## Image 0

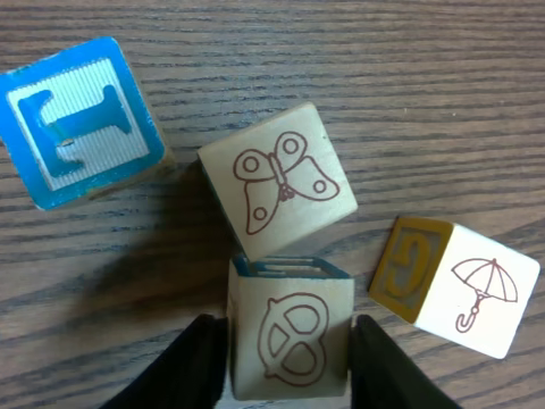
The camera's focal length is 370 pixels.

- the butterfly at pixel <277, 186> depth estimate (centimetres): 9
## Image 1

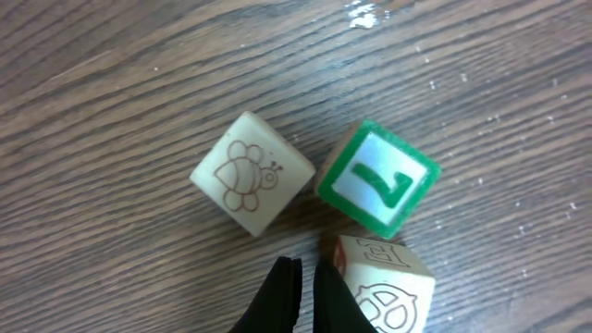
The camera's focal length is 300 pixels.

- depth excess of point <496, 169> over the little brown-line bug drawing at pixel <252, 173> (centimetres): 3
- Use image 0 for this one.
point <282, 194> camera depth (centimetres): 9
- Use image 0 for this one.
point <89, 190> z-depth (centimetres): 8
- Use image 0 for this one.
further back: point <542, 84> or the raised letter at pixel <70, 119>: point <542, 84>
